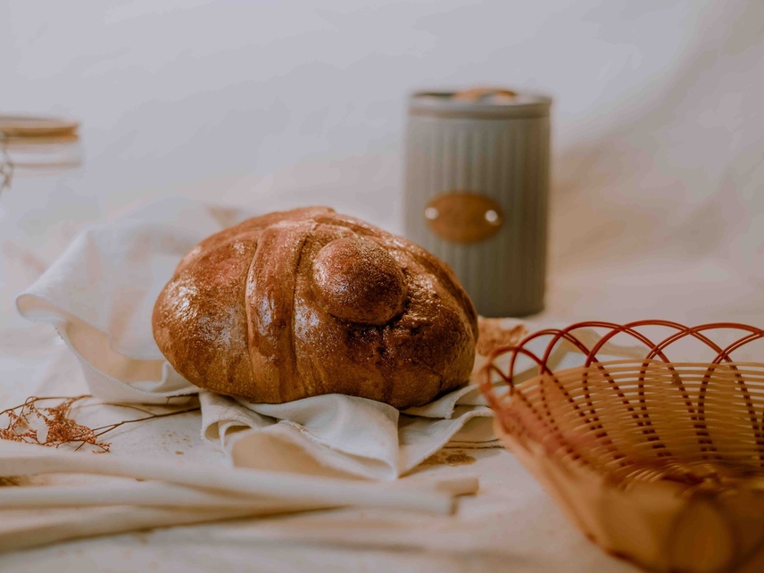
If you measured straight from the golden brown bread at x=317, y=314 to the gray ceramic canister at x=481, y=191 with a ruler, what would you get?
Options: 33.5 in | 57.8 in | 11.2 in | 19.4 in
11.2 in
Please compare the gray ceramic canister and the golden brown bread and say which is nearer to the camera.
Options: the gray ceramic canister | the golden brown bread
the golden brown bread
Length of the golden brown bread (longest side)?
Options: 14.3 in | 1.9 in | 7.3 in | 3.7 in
7.3 in
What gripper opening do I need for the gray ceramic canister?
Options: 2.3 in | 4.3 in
4.3 in
